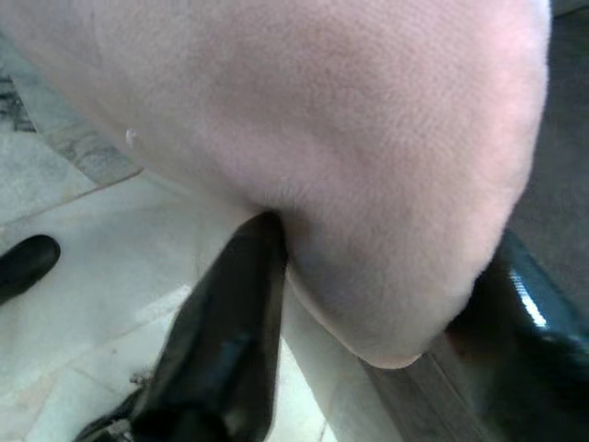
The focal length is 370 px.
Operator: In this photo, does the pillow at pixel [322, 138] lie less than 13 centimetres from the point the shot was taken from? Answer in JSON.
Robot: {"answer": true}
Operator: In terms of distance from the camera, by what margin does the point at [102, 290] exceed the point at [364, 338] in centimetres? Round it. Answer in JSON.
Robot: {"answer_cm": 54}
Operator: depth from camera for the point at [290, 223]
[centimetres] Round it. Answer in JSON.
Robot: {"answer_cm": 8}
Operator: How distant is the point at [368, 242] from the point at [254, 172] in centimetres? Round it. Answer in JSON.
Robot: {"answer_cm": 3}
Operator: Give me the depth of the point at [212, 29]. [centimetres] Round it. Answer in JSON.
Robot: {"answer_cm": 6}
